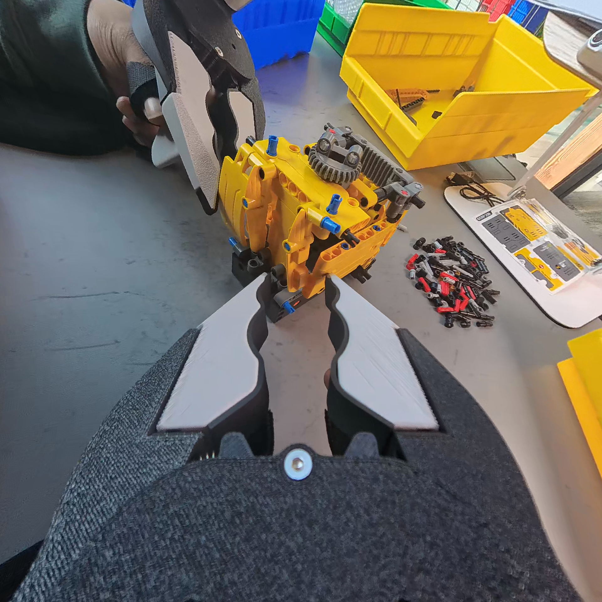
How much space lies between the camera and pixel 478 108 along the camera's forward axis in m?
0.29

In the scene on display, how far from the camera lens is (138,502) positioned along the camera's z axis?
0.151 feet

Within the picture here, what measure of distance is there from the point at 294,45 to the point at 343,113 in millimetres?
174

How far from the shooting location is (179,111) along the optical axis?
14.4 cm

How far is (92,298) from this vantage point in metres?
0.17

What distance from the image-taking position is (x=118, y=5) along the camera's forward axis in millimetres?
172

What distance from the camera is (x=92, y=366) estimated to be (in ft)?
0.49

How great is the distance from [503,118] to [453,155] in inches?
2.48

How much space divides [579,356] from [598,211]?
3241 mm

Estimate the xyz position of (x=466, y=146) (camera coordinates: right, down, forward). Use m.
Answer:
(0.232, -0.218, 0.356)

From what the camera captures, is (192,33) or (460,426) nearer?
(460,426)

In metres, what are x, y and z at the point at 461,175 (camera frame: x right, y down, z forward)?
(0.237, -0.186, 0.373)

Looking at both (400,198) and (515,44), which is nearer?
(400,198)

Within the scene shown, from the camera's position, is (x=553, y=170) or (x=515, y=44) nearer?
(x=515, y=44)

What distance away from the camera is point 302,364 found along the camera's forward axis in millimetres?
182

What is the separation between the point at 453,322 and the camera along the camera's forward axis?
9.04 inches

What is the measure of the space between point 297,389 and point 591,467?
0.24 meters

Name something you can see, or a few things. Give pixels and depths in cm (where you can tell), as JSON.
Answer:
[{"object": "yellow plastic bin", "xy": [407, 107]}, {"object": "blue bin", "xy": [277, 29], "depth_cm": 38.4}, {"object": "toothed gear", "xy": [329, 169], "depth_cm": 12.7}, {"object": "sticker sheet", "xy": [537, 241], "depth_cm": 32.2}, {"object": "model", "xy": [309, 221], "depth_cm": 12.6}, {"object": "smooth grey desk", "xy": [97, 260], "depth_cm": 18.4}]
